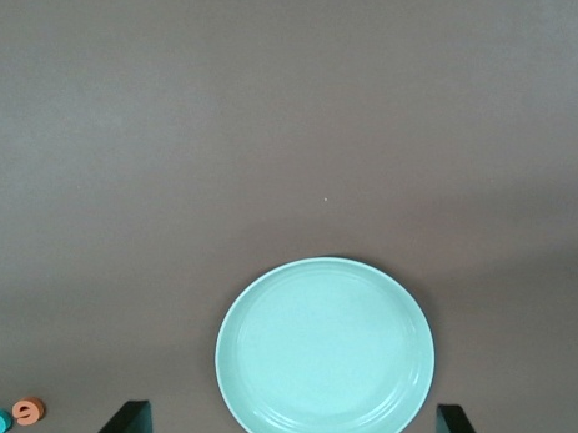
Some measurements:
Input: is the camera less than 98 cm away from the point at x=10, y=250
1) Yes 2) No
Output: 1) Yes
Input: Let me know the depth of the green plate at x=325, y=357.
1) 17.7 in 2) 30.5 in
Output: 1) 17.7 in
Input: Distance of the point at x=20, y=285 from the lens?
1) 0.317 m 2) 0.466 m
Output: 2) 0.466 m
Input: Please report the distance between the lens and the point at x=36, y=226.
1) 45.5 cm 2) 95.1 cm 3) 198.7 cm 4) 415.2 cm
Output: 1) 45.5 cm
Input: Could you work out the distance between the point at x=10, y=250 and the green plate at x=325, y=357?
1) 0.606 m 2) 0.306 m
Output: 2) 0.306 m
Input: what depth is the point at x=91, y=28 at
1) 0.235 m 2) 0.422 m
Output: 2) 0.422 m
